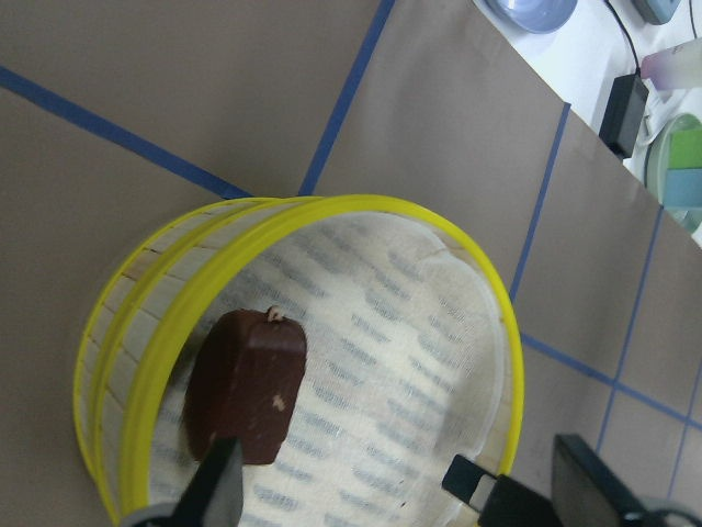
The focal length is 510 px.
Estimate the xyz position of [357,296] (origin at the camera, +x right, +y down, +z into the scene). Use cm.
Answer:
(0.1, 1.8, 26.7)

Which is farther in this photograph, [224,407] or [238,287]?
[238,287]

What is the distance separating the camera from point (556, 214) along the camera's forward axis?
0.515m

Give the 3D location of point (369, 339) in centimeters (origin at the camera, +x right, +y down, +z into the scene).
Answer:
(0.7, 4.2, 27.7)

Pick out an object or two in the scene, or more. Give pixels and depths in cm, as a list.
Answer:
- cloth liner (406, 329): 29.0 cm

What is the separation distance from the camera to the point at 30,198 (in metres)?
0.257

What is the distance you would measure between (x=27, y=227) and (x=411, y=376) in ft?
0.722

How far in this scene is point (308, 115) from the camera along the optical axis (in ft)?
1.131

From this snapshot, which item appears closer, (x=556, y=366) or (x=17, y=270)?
(x=17, y=270)

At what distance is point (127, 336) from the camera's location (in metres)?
0.210

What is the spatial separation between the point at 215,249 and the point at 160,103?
13.4 centimetres

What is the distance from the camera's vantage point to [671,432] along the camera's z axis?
0.712 metres

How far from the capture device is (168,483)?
0.676ft

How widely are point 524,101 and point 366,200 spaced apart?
31.3 cm

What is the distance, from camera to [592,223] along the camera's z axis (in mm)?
555

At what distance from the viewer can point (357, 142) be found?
1.209 ft

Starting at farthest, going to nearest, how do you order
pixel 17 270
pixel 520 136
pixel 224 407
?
pixel 520 136, pixel 17 270, pixel 224 407

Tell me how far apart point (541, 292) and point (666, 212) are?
27.6 cm
